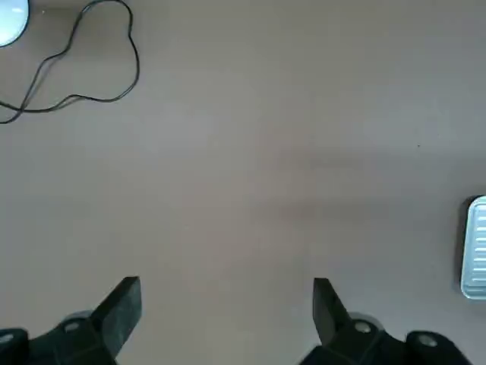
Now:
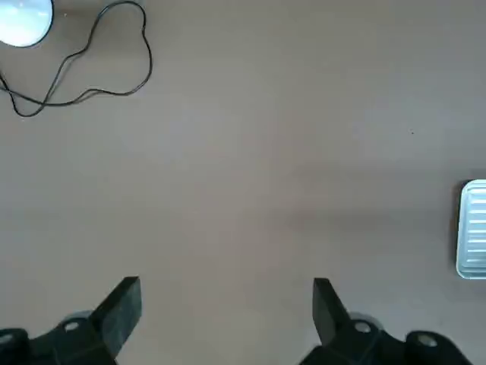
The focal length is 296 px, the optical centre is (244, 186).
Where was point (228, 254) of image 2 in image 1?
[222, 271]
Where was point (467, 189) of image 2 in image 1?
[474, 205]
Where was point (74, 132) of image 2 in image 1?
[55, 141]
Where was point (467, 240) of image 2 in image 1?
[473, 258]
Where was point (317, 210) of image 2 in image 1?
[315, 225]
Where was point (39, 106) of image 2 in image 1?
[16, 113]
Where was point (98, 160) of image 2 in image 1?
[81, 171]
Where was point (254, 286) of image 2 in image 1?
[248, 304]
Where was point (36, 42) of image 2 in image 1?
[11, 41]
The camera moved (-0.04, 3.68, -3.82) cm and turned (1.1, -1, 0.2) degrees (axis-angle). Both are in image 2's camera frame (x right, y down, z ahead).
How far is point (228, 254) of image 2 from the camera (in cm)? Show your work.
In image 1: (222, 271)
Lens distortion: small
With the camera's turn undone = (222, 271) rotated by (-1.1, 1, -0.2) degrees = (227, 277)
Disparity in y = 277 - 254 = 23 px
Pixels from centre = 277 - 186 = 91 px
Depth = (focal length * move down - pixels from centre * move ahead) / disparity = (296 * 3.68 - 91 * (-3.82)) / 23 = (1089.28 - (-347.62)) / 23 = 1436.9 / 23 = 62.5 cm
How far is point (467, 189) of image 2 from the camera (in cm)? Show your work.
In image 1: (474, 205)
Lens distortion: small
With the camera's turn undone = (474, 205) rotated by (-1.1, 1, -0.2) degrees = (483, 210)
Disparity in y = 210 - 189 = 21 px
Pixels from centre = 210 - 186 = 24 px
Depth = (focal length * move down - pixels from centre * move ahead) / disparity = (296 * 3.68 - 24 * (-3.82)) / 21 = (1089.28 - (-91.68)) / 21 = 1180.96 / 21 = 56.2 cm
